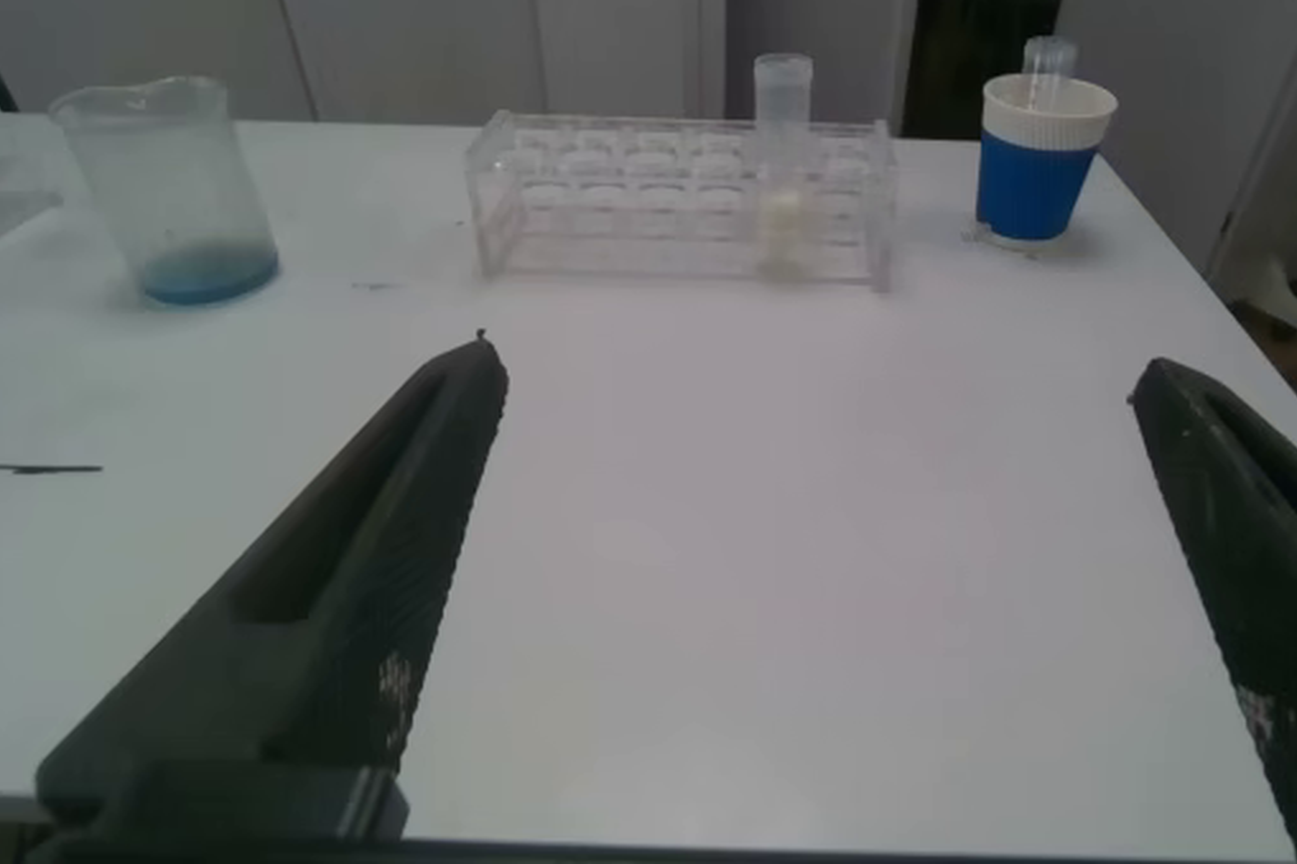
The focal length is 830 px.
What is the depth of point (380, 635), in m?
0.082
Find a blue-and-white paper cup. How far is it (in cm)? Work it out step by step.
Location: (1043, 141)
Edge pixels: (982, 158), (1089, 165)
Size in pixels = √((1089 − 982)² + (165 − 158)²) = 107 px
True size ≈ 6.3 cm
Depth = focal length × true size / size in pixels = 830 × 6.3 / 107 = 48.9 cm
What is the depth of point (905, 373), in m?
0.423
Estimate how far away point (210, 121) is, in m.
0.419
